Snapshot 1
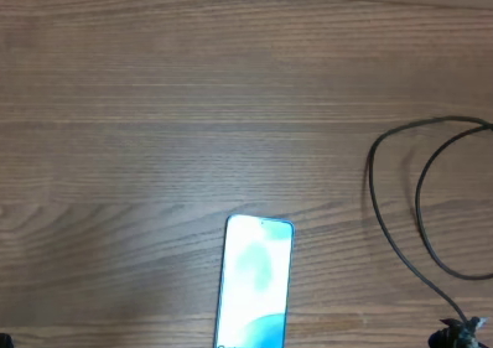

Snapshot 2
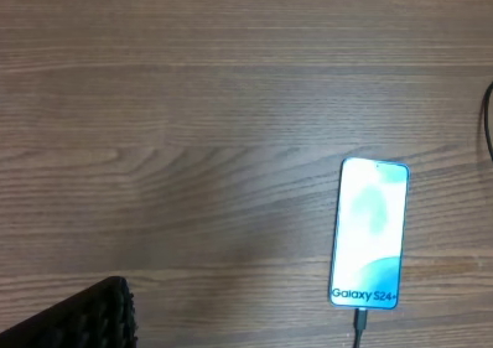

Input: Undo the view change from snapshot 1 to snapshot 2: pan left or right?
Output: right
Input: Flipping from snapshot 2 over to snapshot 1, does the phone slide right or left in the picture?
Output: left
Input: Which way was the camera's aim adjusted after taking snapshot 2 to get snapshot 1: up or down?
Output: up
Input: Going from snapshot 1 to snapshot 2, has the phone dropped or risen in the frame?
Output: risen
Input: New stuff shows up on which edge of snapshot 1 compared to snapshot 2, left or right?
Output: right
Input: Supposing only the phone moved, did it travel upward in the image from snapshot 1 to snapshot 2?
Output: yes
